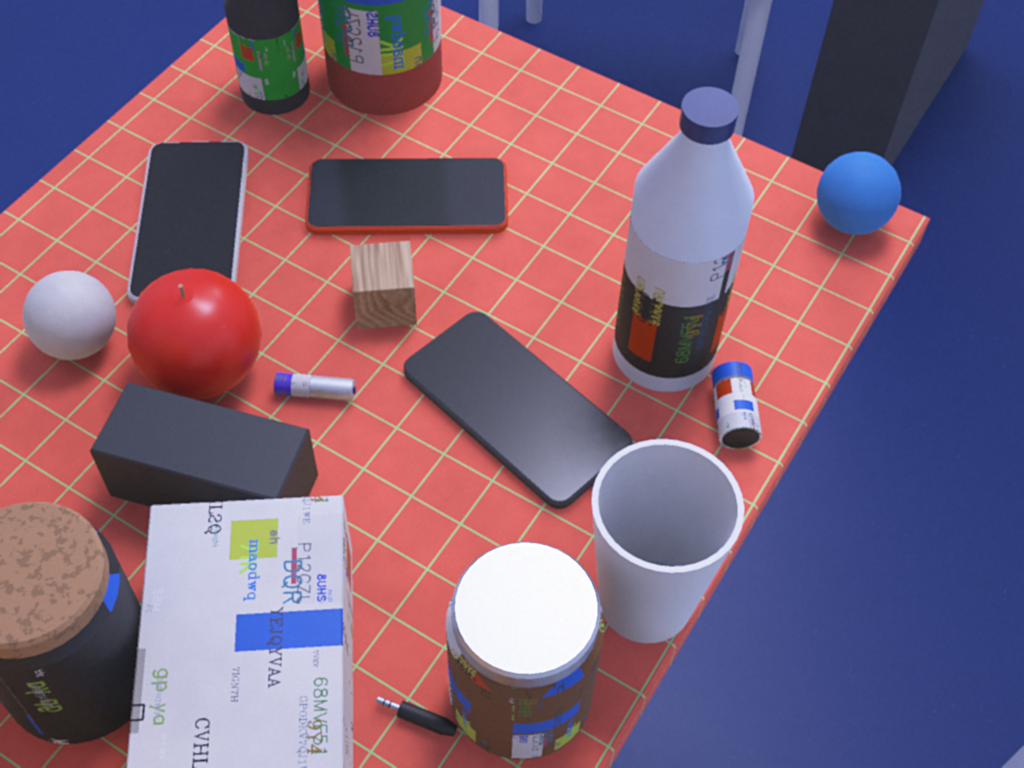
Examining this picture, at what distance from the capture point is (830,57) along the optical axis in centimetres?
198.1

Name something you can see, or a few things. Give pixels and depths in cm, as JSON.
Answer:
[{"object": "battery", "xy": [736, 405], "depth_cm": 81.7}]

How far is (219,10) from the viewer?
7.839ft

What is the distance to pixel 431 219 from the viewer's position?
922mm

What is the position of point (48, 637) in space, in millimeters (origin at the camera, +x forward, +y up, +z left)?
(617, -118, 216)

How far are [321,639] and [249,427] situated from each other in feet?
0.483

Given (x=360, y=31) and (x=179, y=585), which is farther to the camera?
(x=360, y=31)

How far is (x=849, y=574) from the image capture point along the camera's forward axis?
1770 mm

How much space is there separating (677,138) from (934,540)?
123.8 cm

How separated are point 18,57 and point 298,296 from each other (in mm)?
1669

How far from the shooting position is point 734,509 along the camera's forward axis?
682mm

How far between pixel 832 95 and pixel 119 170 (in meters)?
1.357

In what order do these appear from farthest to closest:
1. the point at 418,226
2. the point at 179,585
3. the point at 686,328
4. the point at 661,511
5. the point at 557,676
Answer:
the point at 418,226
the point at 686,328
the point at 661,511
the point at 179,585
the point at 557,676

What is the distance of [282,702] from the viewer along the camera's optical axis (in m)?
0.662

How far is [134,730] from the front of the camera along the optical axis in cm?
65.3

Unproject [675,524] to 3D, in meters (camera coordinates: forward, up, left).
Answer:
(0.747, -0.079, -0.092)

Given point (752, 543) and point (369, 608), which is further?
point (752, 543)

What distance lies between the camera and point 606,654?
2.460ft
